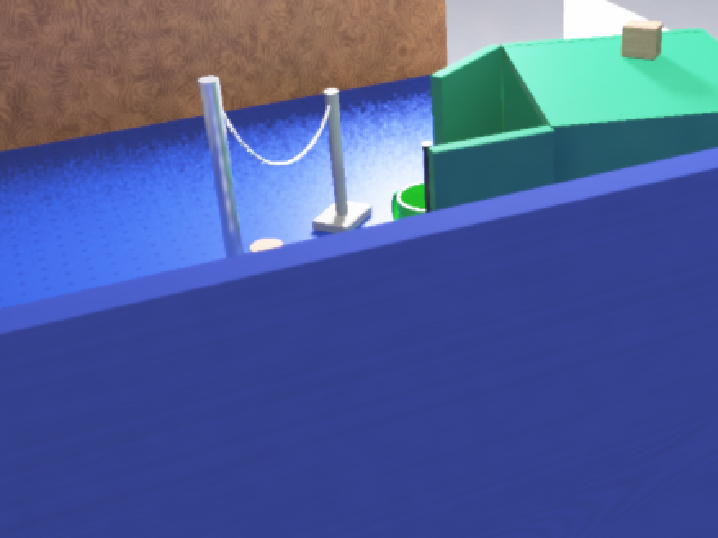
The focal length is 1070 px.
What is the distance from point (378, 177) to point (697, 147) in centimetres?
74.9

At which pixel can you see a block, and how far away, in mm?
[641,40], 1125 mm

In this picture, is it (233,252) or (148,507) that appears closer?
(148,507)

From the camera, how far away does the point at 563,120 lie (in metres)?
1.000

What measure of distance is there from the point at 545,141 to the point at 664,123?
11.8cm

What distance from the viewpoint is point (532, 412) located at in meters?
0.534

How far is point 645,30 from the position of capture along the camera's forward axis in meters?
1.118

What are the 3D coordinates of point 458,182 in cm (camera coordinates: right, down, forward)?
(9.1, -7.9, 97.6)

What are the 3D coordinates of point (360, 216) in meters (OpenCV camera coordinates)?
(0.003, -0.076, 1.552)

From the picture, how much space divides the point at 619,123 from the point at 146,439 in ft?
2.157

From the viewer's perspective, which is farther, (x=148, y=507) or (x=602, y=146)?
(x=602, y=146)

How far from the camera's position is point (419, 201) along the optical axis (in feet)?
4.748

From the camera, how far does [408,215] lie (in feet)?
4.524

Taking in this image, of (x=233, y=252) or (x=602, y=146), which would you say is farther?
(x=233, y=252)

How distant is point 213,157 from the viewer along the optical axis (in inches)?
49.65

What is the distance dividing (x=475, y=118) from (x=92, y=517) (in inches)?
32.15

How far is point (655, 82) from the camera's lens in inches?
42.19

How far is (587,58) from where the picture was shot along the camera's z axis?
3.774 feet
